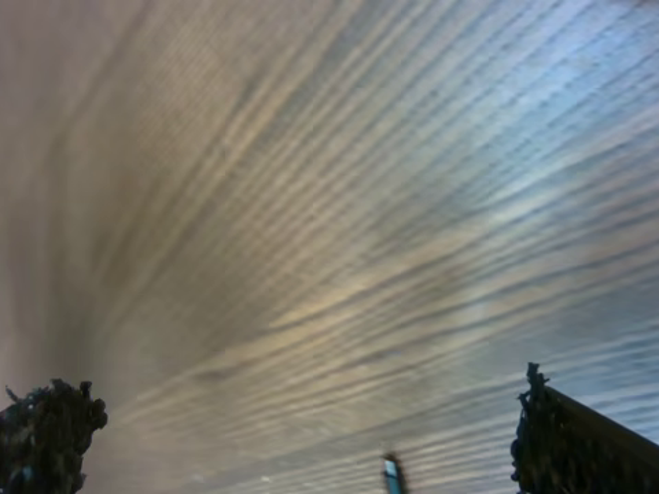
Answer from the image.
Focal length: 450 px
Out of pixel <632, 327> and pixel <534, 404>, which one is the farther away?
pixel <632, 327>

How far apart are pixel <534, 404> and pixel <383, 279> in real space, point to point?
0.127 meters

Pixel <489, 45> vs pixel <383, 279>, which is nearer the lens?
pixel <489, 45>

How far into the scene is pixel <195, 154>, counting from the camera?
0.267 meters

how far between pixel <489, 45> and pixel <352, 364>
0.160 meters

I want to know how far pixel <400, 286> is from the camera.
0.214 meters

